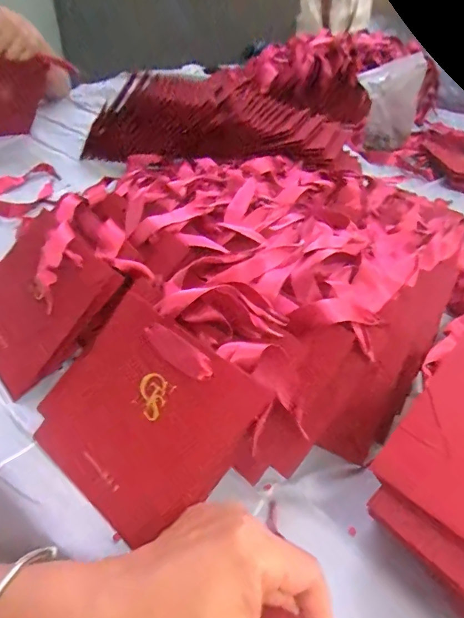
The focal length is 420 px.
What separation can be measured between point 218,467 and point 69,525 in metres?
0.113

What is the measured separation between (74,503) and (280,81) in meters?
0.875

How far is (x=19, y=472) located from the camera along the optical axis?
1.011ft

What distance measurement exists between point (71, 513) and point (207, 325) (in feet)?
0.547

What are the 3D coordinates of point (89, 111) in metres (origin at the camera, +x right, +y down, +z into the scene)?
(-0.347, -0.480, 1.010)

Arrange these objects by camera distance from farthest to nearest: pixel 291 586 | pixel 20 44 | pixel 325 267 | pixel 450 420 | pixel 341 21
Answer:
pixel 341 21 → pixel 20 44 → pixel 325 267 → pixel 450 420 → pixel 291 586

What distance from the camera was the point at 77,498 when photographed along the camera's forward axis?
0.989 feet

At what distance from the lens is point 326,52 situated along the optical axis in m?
0.852

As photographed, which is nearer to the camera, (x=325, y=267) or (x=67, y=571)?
(x=67, y=571)

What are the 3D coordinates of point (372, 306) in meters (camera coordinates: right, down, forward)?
(0.120, -0.002, 0.354)

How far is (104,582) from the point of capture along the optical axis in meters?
0.203

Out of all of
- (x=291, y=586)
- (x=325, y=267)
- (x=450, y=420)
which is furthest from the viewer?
(x=325, y=267)

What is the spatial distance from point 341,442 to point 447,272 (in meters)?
0.217

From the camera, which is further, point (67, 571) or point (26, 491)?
point (26, 491)

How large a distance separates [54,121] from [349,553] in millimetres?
976

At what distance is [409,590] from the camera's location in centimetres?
27.4

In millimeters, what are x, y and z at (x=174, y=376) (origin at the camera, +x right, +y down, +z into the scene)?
(-42, 49, 299)

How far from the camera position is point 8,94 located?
84.7 centimetres

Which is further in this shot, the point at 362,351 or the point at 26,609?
the point at 362,351

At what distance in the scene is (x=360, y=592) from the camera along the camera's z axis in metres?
0.275

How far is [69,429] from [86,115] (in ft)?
3.012

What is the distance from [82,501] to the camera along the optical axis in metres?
0.301

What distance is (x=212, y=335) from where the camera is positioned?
32.0 cm
